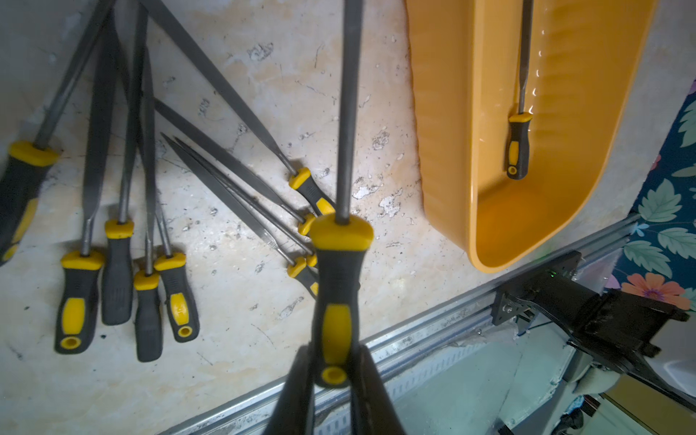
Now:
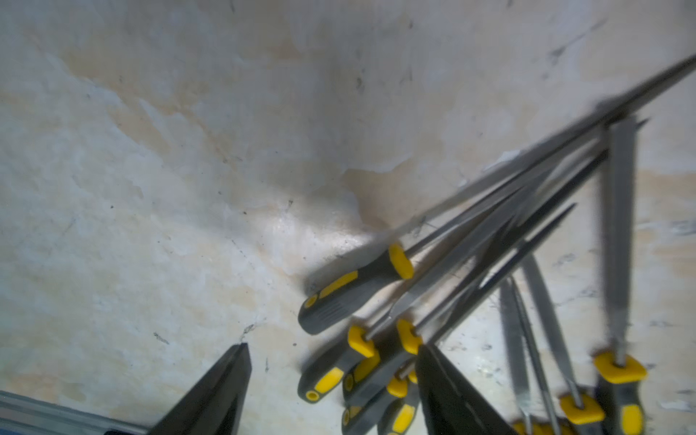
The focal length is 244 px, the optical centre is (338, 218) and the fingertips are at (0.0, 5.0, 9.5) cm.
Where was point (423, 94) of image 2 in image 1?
out of view
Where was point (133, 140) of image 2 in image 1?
out of view
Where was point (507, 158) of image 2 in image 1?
[74, 24]
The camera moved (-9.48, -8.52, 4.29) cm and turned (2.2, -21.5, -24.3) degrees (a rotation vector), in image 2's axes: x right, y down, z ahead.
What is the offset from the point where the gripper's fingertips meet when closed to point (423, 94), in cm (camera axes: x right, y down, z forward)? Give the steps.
Same point in image 1: out of view, so can't triangulate
Depth by eye ≈ 9.1 cm
Right of the camera ≈ 3.2 cm
Down from the camera ≈ -4.3 cm
Offset = (right, down, depth) - fingertips = (3.2, -4.3, 9.1) - (0.0, 5.0, 9.5) = (3.2, -9.3, -0.4) cm
Between the fingers? no
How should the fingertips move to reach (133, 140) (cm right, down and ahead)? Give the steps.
Same point in image 1: out of view, so can't triangulate
Depth by eye ≈ 11.2 cm
Right of the camera ≈ -9.4 cm
Down from the camera ≈ -3.4 cm
Offset = (right, down, depth) - fingertips = (-9.4, -3.4, 11.2) - (0.0, 5.0, 9.5) = (-9.4, -8.4, 1.7) cm
Between the fingers? no
